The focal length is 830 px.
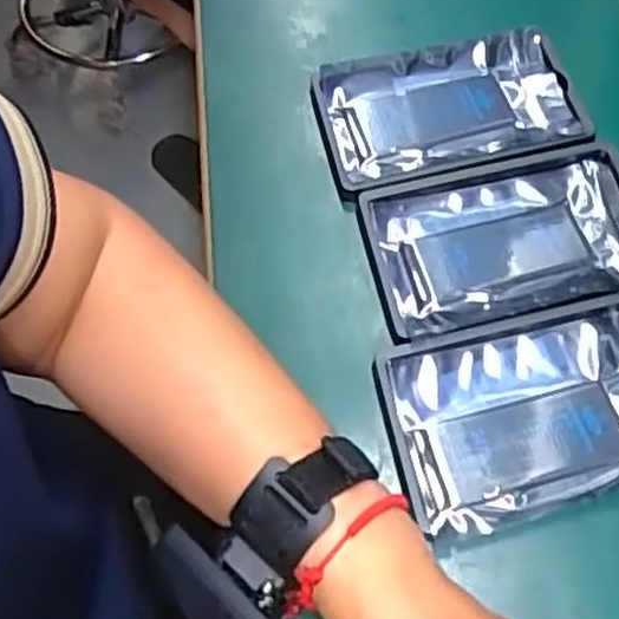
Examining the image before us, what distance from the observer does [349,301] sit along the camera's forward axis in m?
0.46

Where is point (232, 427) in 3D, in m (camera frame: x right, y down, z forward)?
(-0.031, 0.048, 0.367)

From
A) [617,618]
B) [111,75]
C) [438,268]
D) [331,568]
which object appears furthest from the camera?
[111,75]

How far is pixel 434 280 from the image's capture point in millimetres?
450

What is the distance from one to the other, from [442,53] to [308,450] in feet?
0.89

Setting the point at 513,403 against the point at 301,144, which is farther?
the point at 301,144

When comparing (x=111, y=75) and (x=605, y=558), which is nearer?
(x=605, y=558)

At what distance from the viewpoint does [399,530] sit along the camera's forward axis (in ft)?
1.17

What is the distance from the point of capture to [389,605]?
0.33m

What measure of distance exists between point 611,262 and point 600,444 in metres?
0.10

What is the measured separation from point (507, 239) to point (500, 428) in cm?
10.7

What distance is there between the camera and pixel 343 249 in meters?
0.47

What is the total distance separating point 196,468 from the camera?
37.8cm

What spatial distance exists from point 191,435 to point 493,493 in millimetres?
140

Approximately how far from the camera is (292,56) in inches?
20.84

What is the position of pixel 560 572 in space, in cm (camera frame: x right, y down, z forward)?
(11.8, 12.1, 39.9)

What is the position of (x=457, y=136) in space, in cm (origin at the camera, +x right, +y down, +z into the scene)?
(9.0, -10.5, 48.9)

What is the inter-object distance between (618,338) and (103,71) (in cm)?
106.9

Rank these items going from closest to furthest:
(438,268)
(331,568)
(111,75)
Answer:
(331,568), (438,268), (111,75)

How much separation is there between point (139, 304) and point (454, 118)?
231mm

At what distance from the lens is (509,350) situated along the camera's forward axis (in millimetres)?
436

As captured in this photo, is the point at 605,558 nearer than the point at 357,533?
No

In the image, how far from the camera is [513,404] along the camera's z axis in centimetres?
42.1
